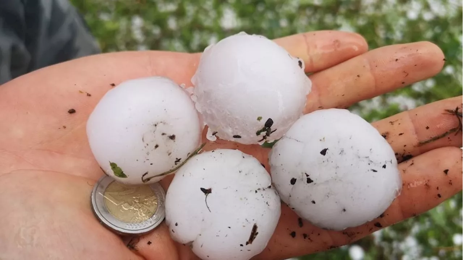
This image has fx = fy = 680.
Now find how far the small twig seen at (175, 168) is from the large white hailstone seen at (335, 170).
5.5 centimetres
camera to the large white hailstone seen at (335, 170) distance pls
22.6 centimetres
With the gripper opened to 11 centimetres, will the large white hailstone seen at (335, 170) fit between the fingers? Write 1 for yes and 0 for no.
1
gripper aperture needed for the coin's silver outer ring seen at (122, 224)?
2.5 centimetres
